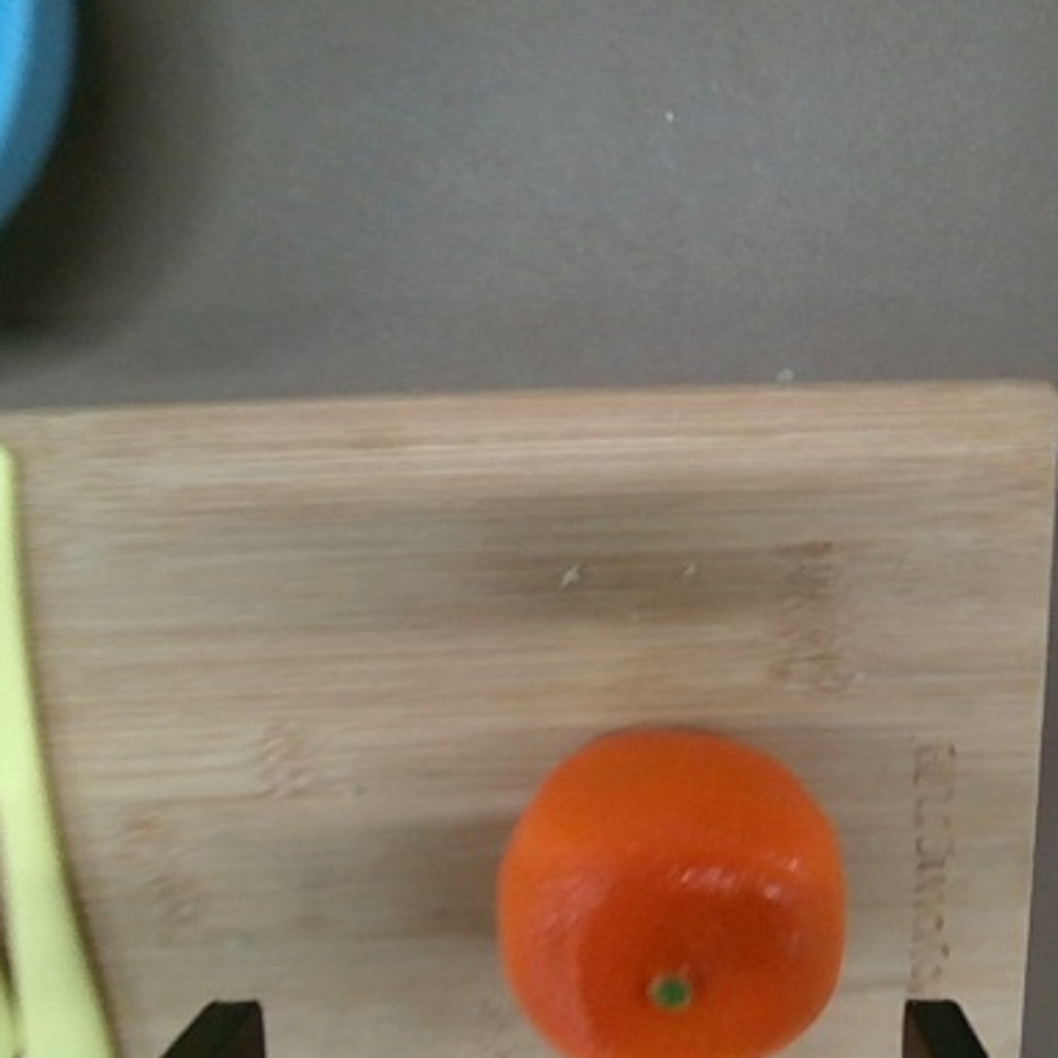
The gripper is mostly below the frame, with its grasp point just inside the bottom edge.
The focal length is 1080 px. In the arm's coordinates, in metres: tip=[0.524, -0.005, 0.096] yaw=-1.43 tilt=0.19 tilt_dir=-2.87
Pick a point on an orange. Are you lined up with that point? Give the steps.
Orange: pixel (675, 870)
Where the gripper would land: (594, 878)
Gap right in the picture ≈ 0.015 m
Gap up in the picture ≈ 0.002 m
Picture right, in the arm's axes = (cos(yaw), sin(yaw)) = (cos(-1.43), sin(-1.43)) = (0.140, -0.990)
Picture up, in the arm's axes = (-sin(yaw), cos(yaw)) = (0.990, 0.140)
Move = gap right × picture right + gap up × picture up = 0.015 × (0.140, -0.990) + 0.002 × (0.990, 0.140) = (0.004, -0.015) m
Goal = tip + move = (0.524, -0.005) + (0.004, -0.015) = (0.528, -0.020) m
Distance to move = √(0.004² + (-0.015)²) = 0.016 m
Lined up (within 0.02 m)? 0.016 < 0.02, so yes
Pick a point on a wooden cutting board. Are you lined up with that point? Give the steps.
Wooden cutting board: pixel (332, 625)
Where the gripper would land: (594, 878)
Gap right in the picture ≈ -0.059 m
Gap up in the picture ≈ 0.038 m
Picture right, in the arm's axes = (cos(yaw), sin(yaw)) = (cos(-1.43), sin(-1.43)) = (0.140, -0.990)
Picture up, in the arm's axes = (-sin(yaw), cos(yaw)) = (0.990, 0.140)
Move = gap right × picture right + gap up × picture up = -0.059 × (0.140, -0.990) + 0.038 × (0.990, 0.140) = (0.029, 0.064) m
Goal = tip + move = (0.524, -0.005) + (0.029, 0.064) = (0.553, 0.059) m
Distance to move = √(0.029² + 0.064²) = 0.070 m
Lined up (within 0.02 m)? 0.070 ≥ 0.02, so no
